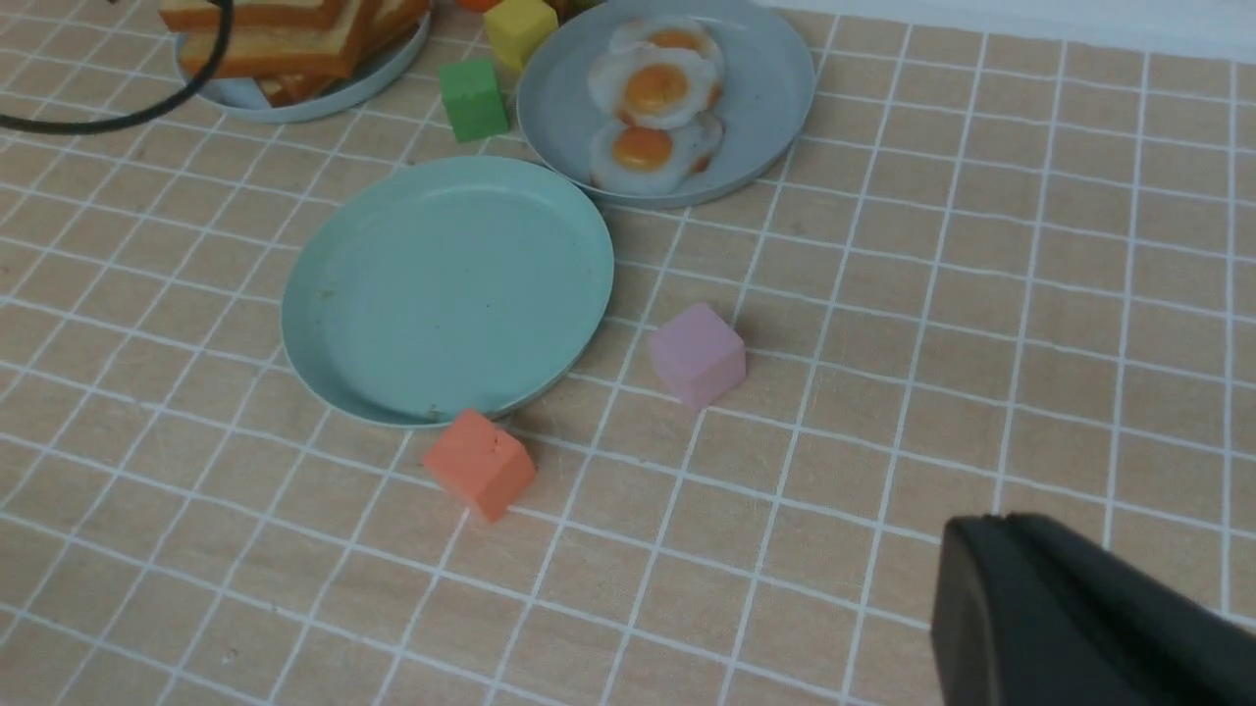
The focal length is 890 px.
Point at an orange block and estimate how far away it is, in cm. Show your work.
Pixel: (477, 462)
Opposite edges: (443, 433), (518, 494)
Size in the image = √((518 − 443)² + (494 − 433)²) = 97 px
Physical size ≈ 4.9 cm
Depth = focal length × physical size / size in the image = 890 × 4.9 / 97 = 45.0 cm
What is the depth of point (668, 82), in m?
0.583
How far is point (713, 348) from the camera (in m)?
0.453
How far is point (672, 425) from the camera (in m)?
0.471
